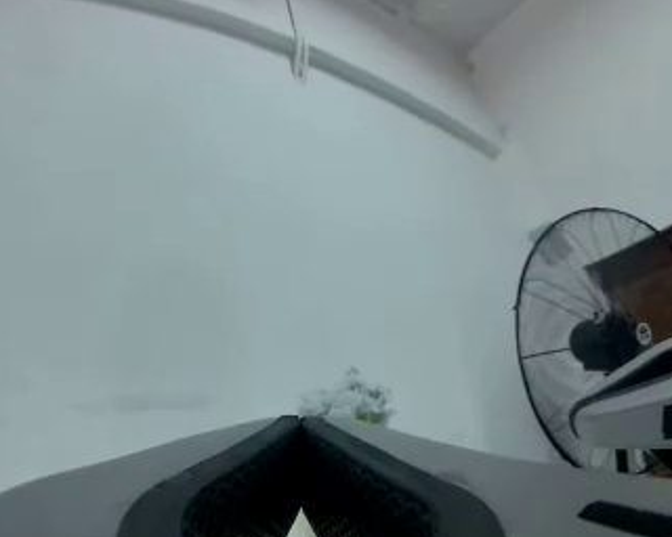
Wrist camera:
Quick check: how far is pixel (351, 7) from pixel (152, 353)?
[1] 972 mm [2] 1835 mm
[2] 1835 mm
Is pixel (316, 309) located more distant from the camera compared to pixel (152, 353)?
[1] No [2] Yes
[2] Yes
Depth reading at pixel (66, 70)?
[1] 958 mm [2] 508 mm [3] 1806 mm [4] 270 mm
[2] 508 mm
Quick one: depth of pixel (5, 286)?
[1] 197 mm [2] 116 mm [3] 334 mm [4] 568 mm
[3] 334 mm
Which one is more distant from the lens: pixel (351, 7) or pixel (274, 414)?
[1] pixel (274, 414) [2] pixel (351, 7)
[2] pixel (351, 7)
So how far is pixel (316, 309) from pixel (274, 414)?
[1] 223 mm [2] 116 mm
[1] 223 mm
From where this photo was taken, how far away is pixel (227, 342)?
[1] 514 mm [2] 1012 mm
[1] 514 mm
